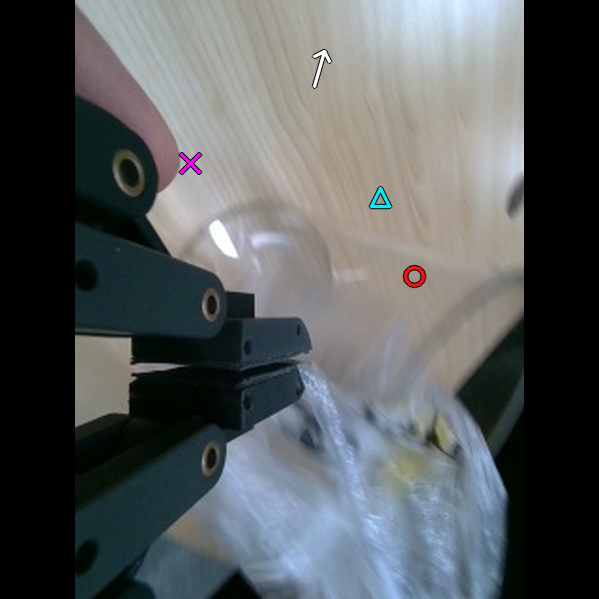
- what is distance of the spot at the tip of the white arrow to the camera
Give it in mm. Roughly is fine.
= 246
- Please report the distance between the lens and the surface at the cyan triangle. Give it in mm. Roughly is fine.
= 329
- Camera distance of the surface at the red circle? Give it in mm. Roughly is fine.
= 411
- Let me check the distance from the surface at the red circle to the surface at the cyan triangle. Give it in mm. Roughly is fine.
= 112
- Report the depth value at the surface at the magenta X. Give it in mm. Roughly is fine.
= 220
